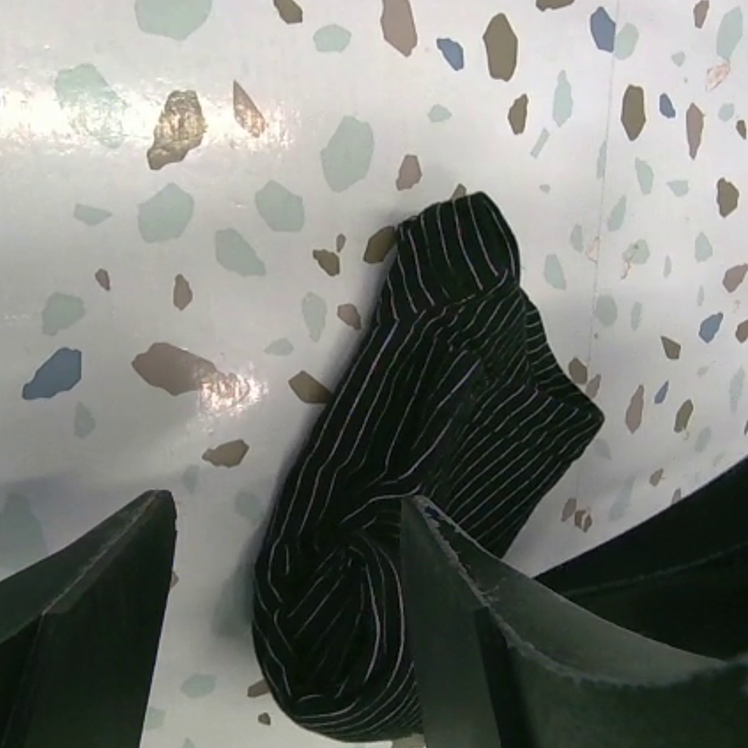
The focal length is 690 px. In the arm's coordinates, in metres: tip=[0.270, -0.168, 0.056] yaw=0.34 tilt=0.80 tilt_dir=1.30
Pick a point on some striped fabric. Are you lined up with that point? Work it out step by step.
Striped fabric: pixel (457, 411)
Going straight down, the gripper lands at: (203, 452)
Error right in the picture: about 0.067 m
Error up in the picture: about 0.009 m
Picture right, in the arm's axes = (cos(yaw), sin(yaw)) = (cos(0.34), sin(0.34)) = (0.943, 0.333)
Picture up, in the arm's axes = (-sin(yaw), cos(yaw)) = (-0.333, 0.943)
Move = error right * picture right + error up * picture up = 0.067 * (0.943, 0.333) + 0.009 * (-0.333, 0.943) = (0.060, 0.031) m
Target = tip + move = (0.270, -0.168) + (0.060, 0.031) = (0.330, -0.137) m
Distance to move = sqrt(0.060^2 + 0.031^2) = 0.068 m
Lined up (within 0.02 m)? 0.068 >= 0.02, so no
